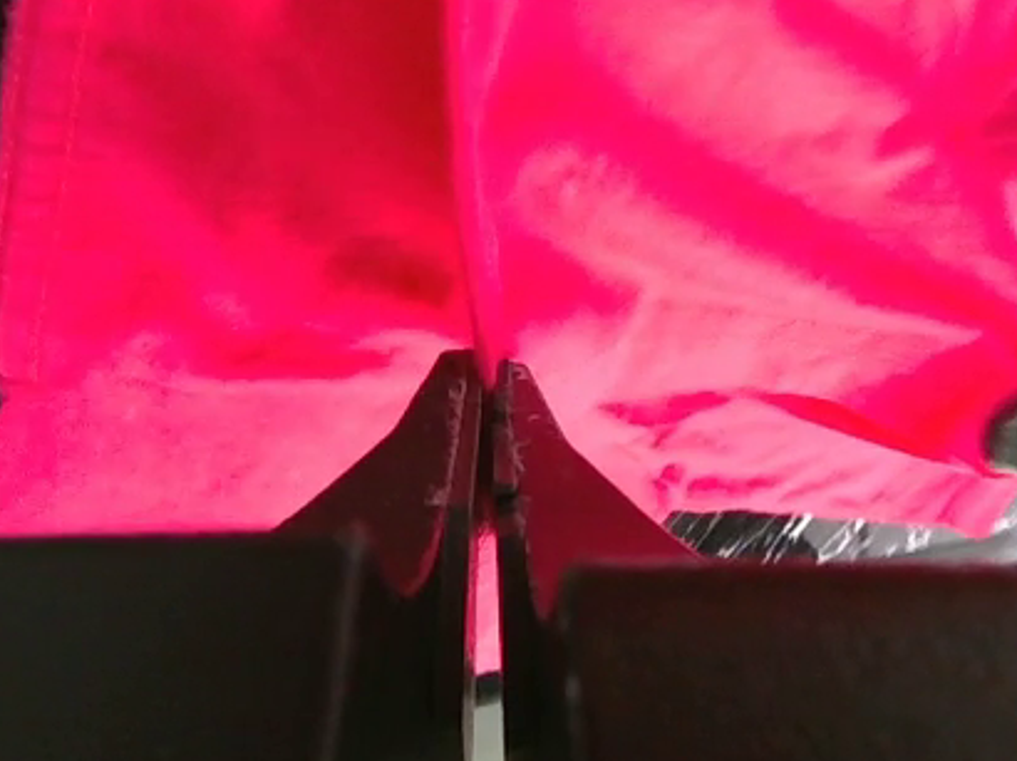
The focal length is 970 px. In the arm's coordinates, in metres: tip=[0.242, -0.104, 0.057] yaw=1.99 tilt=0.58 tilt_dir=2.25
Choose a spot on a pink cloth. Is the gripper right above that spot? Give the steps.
Pink cloth: pixel (732, 35)
Where the gripper would land: (378, 234)
Gap right in the image ≈ 0.076 m
Gap up in the image ≈ 0.021 m
Image right, in the arm's axes = (cos(yaw), sin(yaw)) = (cos(1.99), sin(1.99)) = (-0.407, 0.913)
Image up, in the arm's axes = (-sin(yaw), cos(yaw)) = (-0.913, -0.407)
Move = gap right × image right + gap up × image up = 0.076 × (-0.407, 0.913) + 0.021 × (-0.913, -0.407) = (-0.050, 0.061) m
New position = tip + move = (0.242, -0.104) + (-0.050, 0.061) = (0.192, -0.043) m
Length of the move = √((-0.050)² + 0.061²) = 0.079 m
Lined up (within 0.02 m)? 0.079 ≥ 0.02, so no
